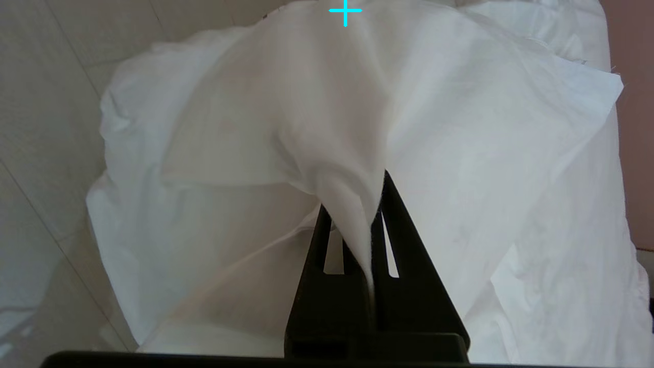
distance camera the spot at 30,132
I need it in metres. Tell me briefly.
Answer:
That's 0.625 m.
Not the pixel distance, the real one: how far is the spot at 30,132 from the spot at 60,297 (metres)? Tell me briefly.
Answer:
About 0.328 m, straight-line.
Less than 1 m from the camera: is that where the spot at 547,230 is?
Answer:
Yes
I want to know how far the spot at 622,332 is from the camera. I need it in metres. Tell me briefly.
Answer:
It's 1.357 m away.
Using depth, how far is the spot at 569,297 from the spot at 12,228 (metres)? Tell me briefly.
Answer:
They're about 1.347 m apart.
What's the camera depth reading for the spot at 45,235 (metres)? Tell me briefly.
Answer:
That's 0.637 m.
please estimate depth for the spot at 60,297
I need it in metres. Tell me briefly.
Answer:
Its depth is about 0.658 m.
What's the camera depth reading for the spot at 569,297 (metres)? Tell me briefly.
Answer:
I'd estimate 0.942 m.
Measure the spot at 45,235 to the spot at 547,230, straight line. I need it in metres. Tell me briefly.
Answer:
That's roughly 1.085 m.
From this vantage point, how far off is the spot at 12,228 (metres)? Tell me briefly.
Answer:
Depth: 0.608 m.
